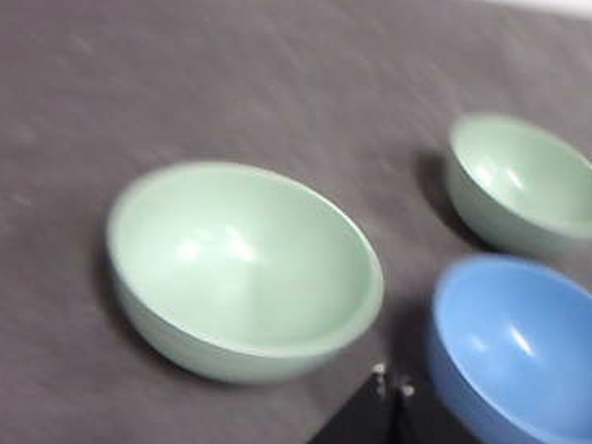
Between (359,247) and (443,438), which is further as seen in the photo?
(359,247)

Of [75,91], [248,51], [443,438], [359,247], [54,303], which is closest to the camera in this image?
[443,438]

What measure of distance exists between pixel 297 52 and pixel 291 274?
11.80 inches

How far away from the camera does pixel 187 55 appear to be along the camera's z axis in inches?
23.90

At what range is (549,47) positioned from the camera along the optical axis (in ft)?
2.965

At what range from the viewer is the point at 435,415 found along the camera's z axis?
107 mm

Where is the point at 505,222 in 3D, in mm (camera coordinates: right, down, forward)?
(148, 0, 510)

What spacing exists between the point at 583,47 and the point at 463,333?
654 mm

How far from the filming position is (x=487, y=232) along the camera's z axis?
529mm

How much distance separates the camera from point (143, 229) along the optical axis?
1.285 ft

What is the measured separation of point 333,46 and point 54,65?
0.266 metres

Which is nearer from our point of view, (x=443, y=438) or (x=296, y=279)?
(x=443, y=438)

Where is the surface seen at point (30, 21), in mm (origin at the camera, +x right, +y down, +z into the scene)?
(-191, -145, 573)

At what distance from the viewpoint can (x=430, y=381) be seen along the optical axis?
426 millimetres

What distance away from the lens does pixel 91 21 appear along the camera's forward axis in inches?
23.63

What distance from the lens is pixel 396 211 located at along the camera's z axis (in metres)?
0.541

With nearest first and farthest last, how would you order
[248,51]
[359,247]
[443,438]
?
1. [443,438]
2. [359,247]
3. [248,51]

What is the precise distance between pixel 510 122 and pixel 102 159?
313 millimetres

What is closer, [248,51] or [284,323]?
[284,323]

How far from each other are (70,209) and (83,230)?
18 mm

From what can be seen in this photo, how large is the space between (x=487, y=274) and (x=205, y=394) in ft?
0.590

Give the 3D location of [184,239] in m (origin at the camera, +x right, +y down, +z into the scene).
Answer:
(-0.062, 0.010, 0.424)

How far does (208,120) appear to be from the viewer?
0.551 m
